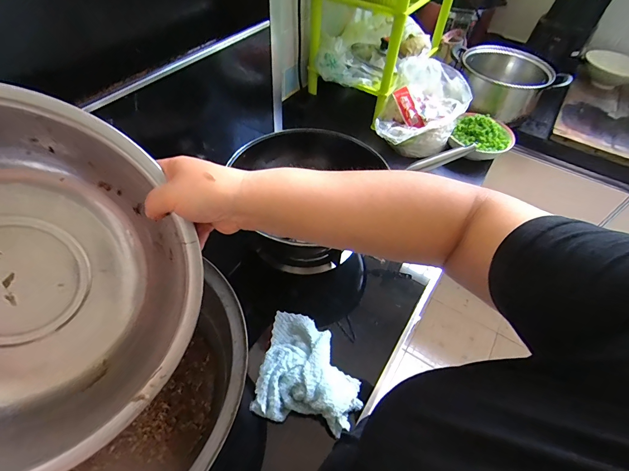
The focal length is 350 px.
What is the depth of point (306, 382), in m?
0.524
